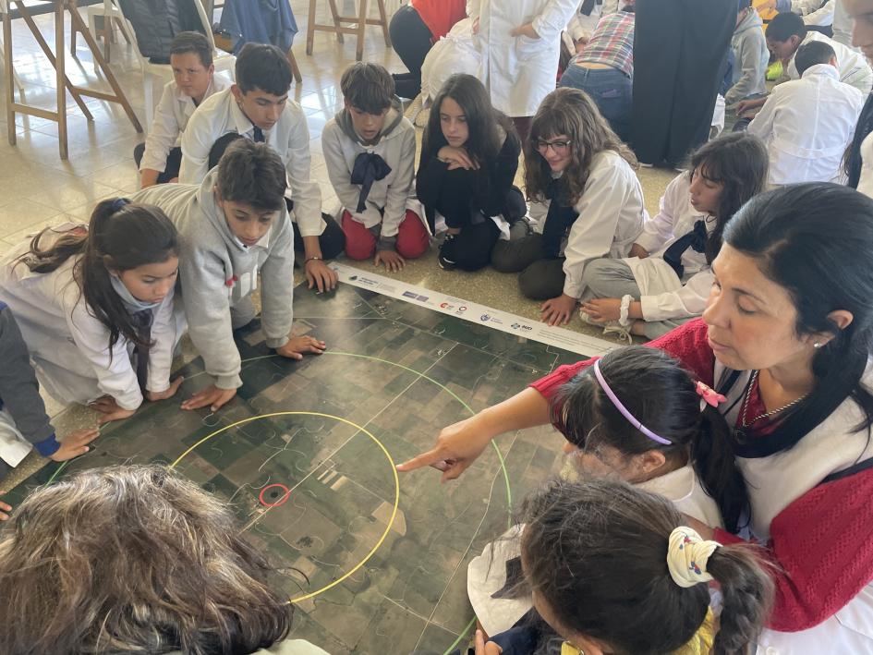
(1) To pick up the girl with purple headband @ column 628, row 448, how wide is it across, in meters? A rough figure will do.
Solution: Just about 0.4 meters.
(2) check: width of the girl wearing glasses @ column 573, row 202 < 0.1 meters? Return a boolean.
Solution: false
(3) Compared to 0.034 meters, is the white hair scrunchie @ column 688, row 556 wider? Return a boolean.
Solution: true
(4) Between the girl with purple headband @ column 628, row 448 and the white hair scrunchie @ column 688, row 556, which is nearer the lens?
Solution: The white hair scrunchie sits closer.
